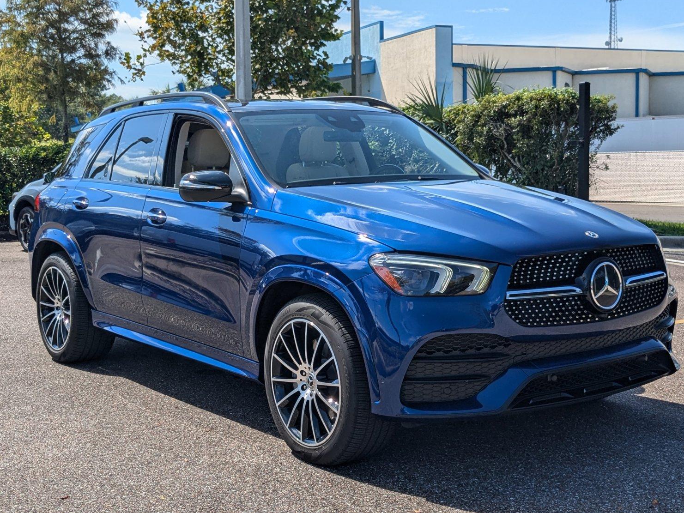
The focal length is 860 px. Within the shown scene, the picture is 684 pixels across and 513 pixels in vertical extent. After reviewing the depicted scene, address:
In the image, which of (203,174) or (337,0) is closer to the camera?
(203,174)

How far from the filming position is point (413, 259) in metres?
3.79

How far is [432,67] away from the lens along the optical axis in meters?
32.1

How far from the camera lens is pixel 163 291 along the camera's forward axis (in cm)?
525

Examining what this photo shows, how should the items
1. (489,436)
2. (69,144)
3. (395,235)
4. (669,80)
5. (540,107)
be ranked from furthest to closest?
1. (669,80)
2. (69,144)
3. (540,107)
4. (489,436)
5. (395,235)

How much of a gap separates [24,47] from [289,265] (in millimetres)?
40955

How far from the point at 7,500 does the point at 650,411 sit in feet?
11.5

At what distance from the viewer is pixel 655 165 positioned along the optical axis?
91.1 ft

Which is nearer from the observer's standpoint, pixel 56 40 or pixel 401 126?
pixel 401 126

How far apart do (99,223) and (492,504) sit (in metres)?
3.45

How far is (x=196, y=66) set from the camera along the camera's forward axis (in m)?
17.9

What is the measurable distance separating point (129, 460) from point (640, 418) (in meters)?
2.84

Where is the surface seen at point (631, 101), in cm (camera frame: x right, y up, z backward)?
(1292, 690, -3817)

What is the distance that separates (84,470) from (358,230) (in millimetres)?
1825

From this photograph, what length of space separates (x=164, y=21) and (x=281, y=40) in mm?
2440

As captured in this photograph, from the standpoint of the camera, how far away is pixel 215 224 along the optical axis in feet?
15.8

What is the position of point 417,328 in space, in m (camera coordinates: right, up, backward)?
(0.33, -0.31, -3.71)

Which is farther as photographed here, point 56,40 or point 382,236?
point 56,40

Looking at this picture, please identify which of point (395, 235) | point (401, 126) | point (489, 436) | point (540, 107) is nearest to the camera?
point (395, 235)

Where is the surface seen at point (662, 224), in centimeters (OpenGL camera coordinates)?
(587, 58, -1567)

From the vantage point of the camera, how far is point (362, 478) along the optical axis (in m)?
4.08

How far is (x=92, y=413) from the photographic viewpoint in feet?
17.2

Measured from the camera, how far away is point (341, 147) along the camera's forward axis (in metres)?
5.25
